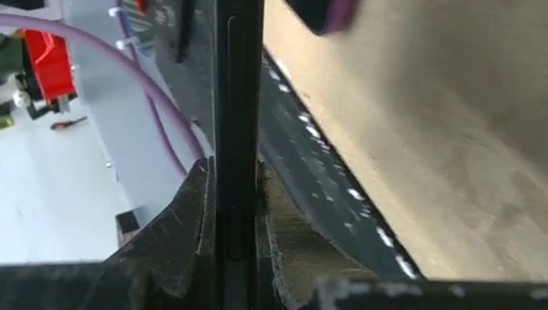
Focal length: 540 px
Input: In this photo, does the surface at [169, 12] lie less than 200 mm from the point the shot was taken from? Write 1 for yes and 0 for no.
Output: 0
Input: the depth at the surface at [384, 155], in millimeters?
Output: Approximately 199 mm.
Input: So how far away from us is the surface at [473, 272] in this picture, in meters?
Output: It's about 0.179 m away.
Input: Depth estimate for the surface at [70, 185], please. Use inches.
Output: The camera is 107.1 in from the surface at [70, 185].
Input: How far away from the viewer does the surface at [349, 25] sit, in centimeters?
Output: Somewhere near 19.0 cm.
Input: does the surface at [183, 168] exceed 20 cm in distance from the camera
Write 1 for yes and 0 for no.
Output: 1
